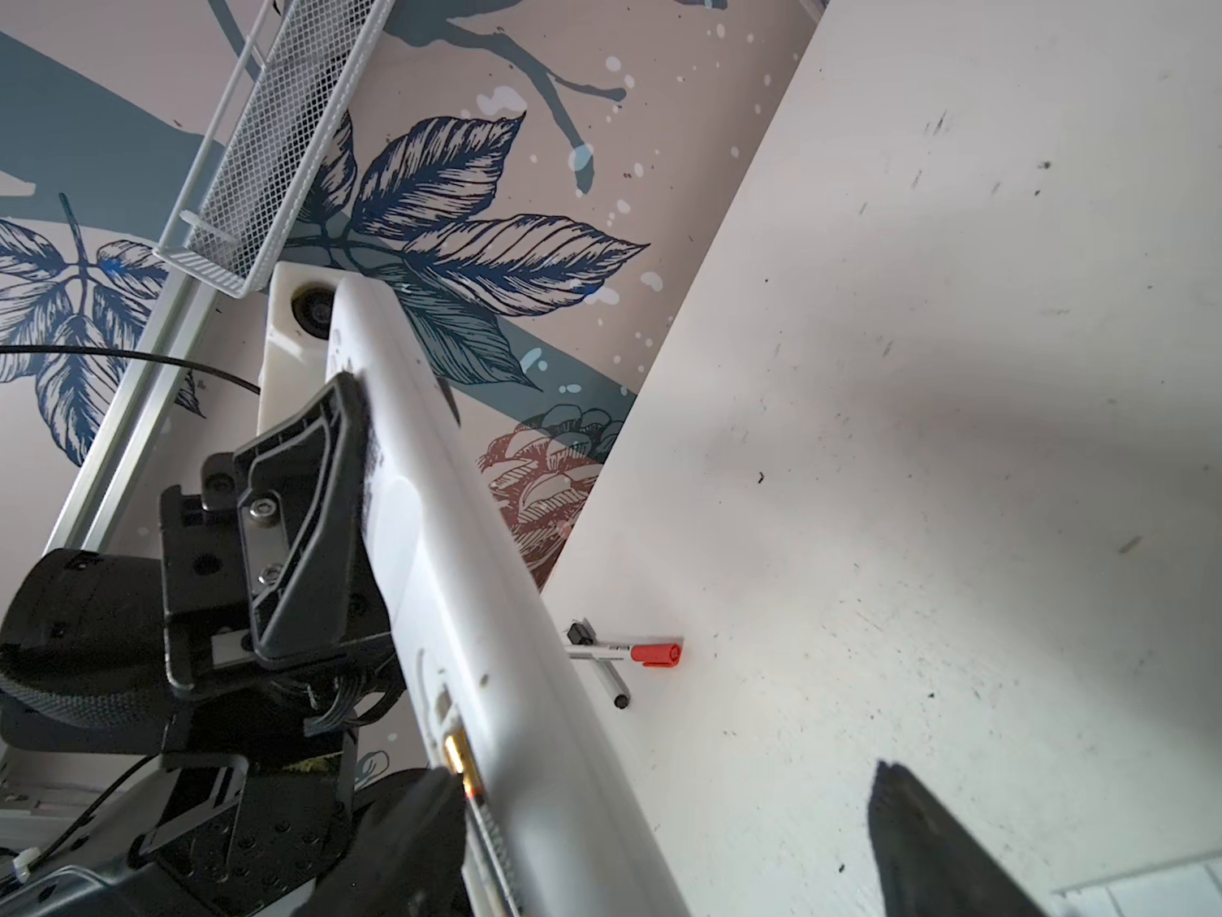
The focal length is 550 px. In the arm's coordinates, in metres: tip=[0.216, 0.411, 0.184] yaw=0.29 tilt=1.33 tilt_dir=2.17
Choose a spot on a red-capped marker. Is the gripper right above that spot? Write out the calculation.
Red-capped marker: at (639, 654)
Spot straight below the gripper: (1069, 876)
Error right in the image ≈ -0.212 m
Error up in the image ≈ 0.140 m
Image right, in the arm's axes = (cos(yaw), sin(yaw)) = (cos(0.29), sin(0.29)) = (0.958, 0.286)
Image up, in the arm's axes = (-sin(yaw), cos(yaw)) = (-0.286, 0.958)
Move = error right · image right + error up · image up = -0.212 · (0.958, 0.286) + 0.140 · (-0.286, 0.958) = (-0.243, 0.073) m
Goal = tip + move = (0.216, 0.411) + (-0.243, 0.073) = (-0.027, 0.484) m
Distance to move = √((-0.243)² + 0.073²) = 0.254 m
Lined up (within 0.02 m)? 0.254 ≥ 0.02, so no
